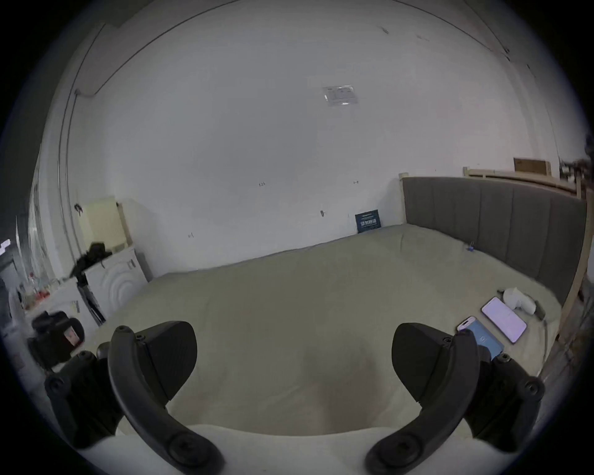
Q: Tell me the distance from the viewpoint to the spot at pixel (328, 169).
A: 108.9 cm
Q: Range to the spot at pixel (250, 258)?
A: 123.3 cm
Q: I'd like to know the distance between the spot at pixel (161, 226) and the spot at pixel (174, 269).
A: 38.4 cm
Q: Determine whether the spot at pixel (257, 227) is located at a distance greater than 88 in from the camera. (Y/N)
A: N
